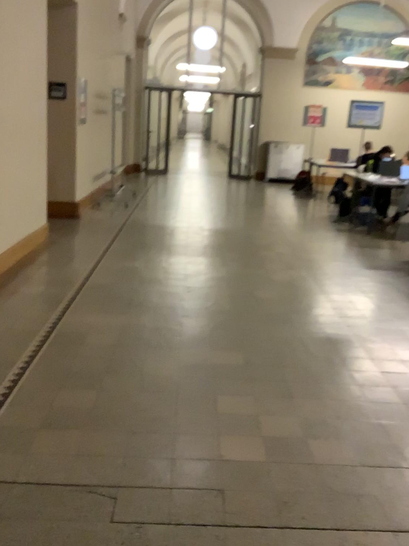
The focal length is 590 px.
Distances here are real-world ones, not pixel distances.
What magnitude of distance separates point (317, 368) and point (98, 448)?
1458 mm

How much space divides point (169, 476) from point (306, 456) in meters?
0.60

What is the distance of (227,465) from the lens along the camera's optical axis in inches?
95.9

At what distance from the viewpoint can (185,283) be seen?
192 inches

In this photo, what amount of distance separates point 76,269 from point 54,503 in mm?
3055

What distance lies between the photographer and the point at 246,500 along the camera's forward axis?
87.6 inches

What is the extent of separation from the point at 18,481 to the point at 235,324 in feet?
6.81

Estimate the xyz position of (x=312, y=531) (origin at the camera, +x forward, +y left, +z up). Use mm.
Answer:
(2083, -375, -892)

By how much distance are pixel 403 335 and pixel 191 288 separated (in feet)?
5.43

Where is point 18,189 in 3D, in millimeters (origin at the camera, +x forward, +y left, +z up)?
(4857, 1537, 687)

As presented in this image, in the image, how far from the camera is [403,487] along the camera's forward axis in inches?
92.7

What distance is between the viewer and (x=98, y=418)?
2.73 m

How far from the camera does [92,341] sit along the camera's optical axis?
360 cm

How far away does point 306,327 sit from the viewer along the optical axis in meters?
4.10

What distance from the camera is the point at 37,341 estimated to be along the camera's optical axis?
3.53 metres

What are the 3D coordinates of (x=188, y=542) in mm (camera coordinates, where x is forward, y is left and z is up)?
(2000, 52, -890)

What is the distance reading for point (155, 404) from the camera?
289cm
